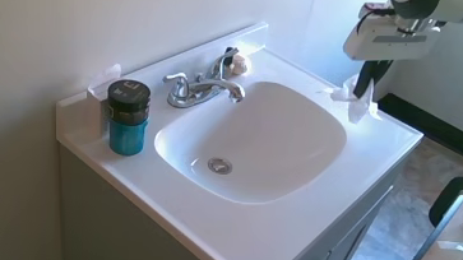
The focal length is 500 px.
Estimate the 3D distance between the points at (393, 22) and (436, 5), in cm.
15.9
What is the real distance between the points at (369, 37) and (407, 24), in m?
0.066
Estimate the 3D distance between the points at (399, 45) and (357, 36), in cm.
10.5
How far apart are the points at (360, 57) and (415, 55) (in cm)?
13.8
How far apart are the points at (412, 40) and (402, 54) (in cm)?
2.9
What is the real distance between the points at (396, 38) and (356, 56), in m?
0.084
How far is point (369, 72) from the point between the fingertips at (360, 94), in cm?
6.6
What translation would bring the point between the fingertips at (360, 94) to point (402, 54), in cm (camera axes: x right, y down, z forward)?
5.4, -6.5, -7.2
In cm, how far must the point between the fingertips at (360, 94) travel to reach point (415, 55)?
12.2
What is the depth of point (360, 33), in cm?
86.4
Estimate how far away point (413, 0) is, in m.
0.716
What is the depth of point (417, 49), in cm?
94.4
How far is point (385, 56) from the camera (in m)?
0.924
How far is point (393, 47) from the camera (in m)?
0.914
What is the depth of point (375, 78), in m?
0.972
